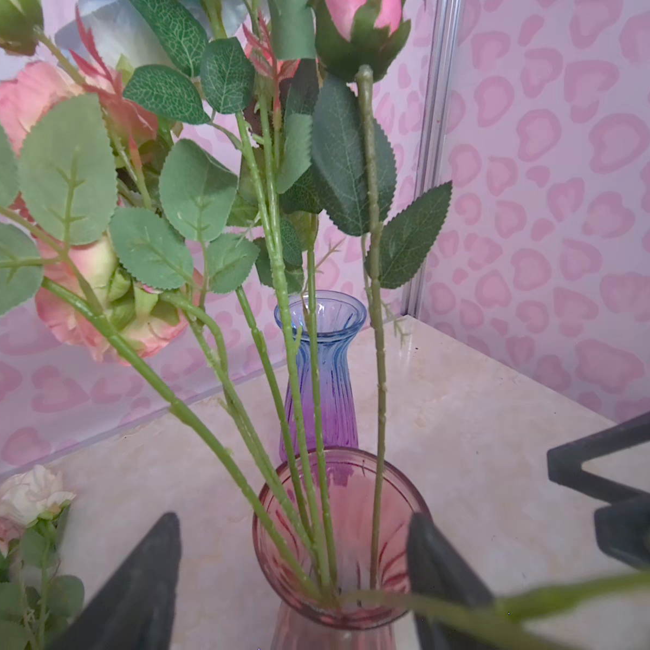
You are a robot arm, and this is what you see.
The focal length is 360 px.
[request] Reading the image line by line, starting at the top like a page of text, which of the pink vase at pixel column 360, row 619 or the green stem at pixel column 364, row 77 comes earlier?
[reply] The green stem
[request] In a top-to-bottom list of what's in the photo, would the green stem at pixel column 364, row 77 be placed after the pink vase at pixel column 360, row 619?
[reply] No
